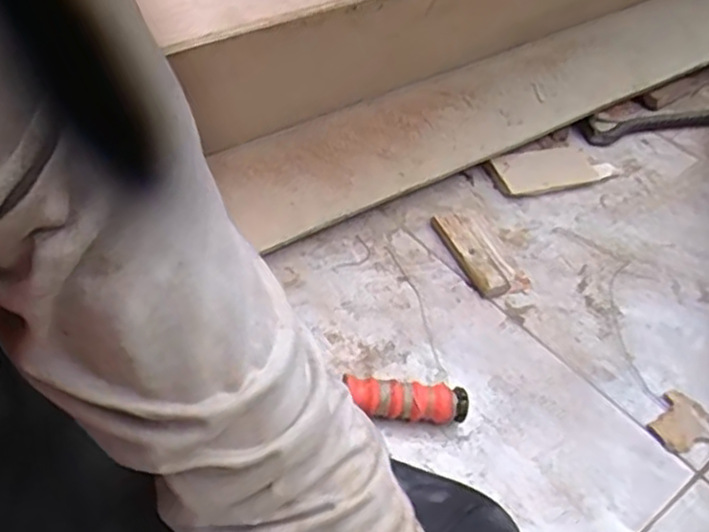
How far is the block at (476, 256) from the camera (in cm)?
72.3
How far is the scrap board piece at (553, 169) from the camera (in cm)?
83.1
